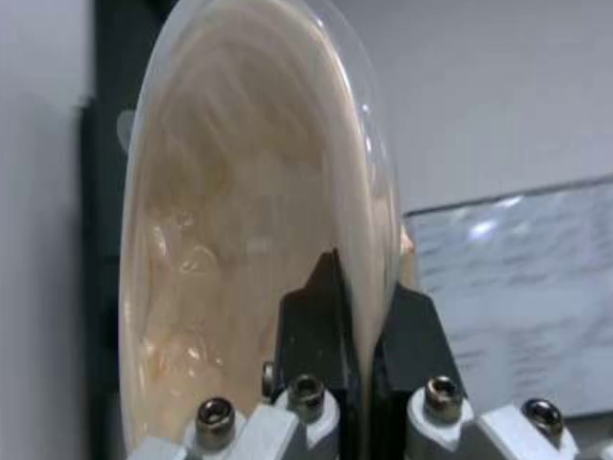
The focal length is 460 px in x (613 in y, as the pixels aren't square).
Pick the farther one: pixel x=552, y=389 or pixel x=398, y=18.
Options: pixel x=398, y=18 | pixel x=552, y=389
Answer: pixel x=398, y=18
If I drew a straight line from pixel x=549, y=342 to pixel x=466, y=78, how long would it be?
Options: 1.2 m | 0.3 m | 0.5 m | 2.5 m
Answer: 1.2 m
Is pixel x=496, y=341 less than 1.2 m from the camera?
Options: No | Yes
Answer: No
